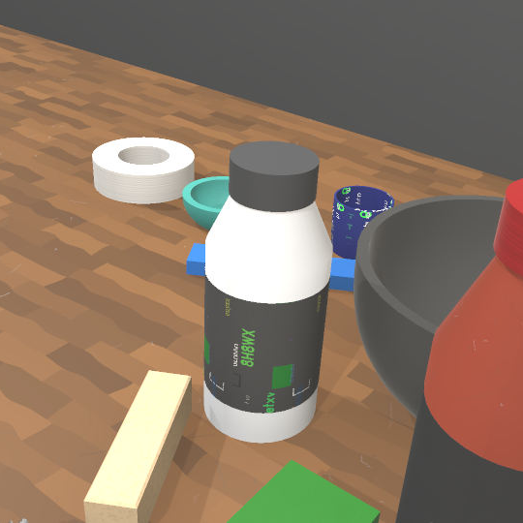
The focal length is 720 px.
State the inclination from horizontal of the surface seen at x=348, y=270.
0 deg
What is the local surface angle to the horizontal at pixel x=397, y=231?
87 deg
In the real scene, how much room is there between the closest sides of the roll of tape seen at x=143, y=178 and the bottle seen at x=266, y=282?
6.6 in
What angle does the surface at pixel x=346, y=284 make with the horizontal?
90 deg
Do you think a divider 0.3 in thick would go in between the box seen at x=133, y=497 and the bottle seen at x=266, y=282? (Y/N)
N
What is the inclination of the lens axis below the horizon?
30 deg
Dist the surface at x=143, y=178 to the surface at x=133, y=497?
9.7 in
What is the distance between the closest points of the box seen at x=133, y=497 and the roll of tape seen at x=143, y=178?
7.2 in
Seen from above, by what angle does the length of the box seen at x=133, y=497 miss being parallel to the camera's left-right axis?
80 deg
